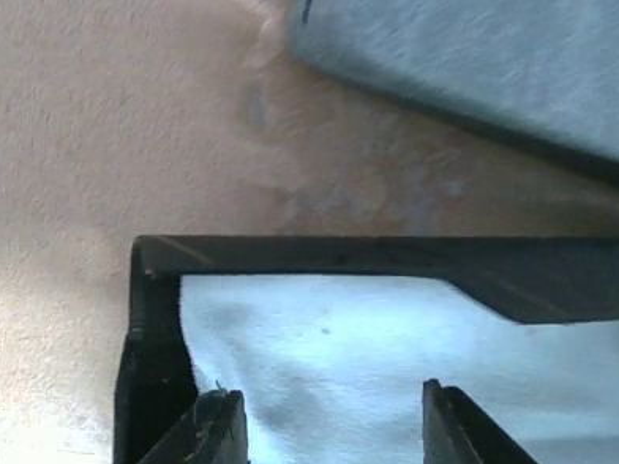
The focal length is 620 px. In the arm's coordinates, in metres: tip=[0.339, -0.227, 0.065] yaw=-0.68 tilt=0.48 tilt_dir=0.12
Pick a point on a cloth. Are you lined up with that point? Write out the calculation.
Cloth: pixel (330, 357)
Spot straight below the gripper: (276, 350)
Gap right in the picture ≈ 0.012 m
Gap up in the picture ≈ -0.003 m
Picture right, in the arm's axes = (cos(yaw), sin(yaw)) = (cos(-0.68), sin(-0.68)) = (0.778, -0.629)
Picture up, in the arm's axes = (-sin(yaw), cos(yaw)) = (0.629, 0.778)
Move = gap right × picture right + gap up × picture up = 0.012 × (0.778, -0.629) + (-0.003) × (0.629, 0.778) = (0.007, -0.010) m
Goal = tip + move = (0.339, -0.227) + (0.007, -0.010) = (0.346, -0.237) m
Length of the move = √(0.007² + (-0.010)²) = 0.012 m
Lined up (within 0.02 m)? 0.012 < 0.02, so yes
